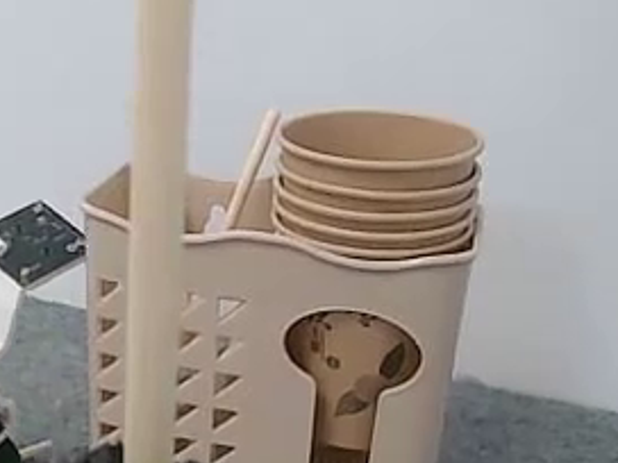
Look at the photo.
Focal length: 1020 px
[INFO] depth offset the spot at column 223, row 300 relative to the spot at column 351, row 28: -17.7 cm.
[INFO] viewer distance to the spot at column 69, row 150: 64.3 cm.
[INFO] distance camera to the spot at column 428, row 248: 37.4 cm.
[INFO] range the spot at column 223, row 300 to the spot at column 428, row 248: 8.0 cm.
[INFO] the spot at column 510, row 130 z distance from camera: 56.7 cm.
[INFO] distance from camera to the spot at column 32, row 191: 66.1 cm.
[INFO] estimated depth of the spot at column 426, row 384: 38.7 cm.
